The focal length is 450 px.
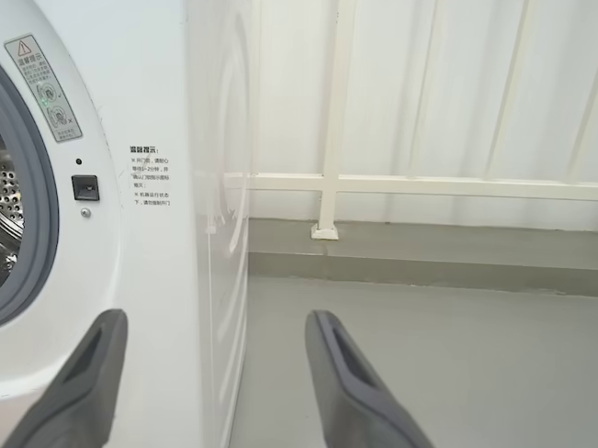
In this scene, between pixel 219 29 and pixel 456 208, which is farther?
pixel 456 208

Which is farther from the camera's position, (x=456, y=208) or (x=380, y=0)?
(x=456, y=208)

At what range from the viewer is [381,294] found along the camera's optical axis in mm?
1220

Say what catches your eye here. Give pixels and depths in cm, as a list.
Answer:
- kerb (488, 254): 133.5 cm

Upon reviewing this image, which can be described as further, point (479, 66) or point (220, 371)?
point (479, 66)

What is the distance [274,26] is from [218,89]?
931 millimetres

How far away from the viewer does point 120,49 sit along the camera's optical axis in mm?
317

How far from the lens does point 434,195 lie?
1494mm

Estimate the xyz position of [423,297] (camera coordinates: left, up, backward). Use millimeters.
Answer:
(-306, -190, -1217)

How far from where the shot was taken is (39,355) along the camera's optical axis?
1.406 feet

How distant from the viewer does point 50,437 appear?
6.4 cm

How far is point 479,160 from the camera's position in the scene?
139.4 centimetres

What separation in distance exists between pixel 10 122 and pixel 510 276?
123.4cm

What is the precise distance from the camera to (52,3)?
1.004 ft

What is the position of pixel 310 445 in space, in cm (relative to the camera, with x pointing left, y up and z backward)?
(-2.1, -36.0, -71.6)

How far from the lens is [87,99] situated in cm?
34.4

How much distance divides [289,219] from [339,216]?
155 millimetres

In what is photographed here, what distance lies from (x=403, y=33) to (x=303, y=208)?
0.518 m
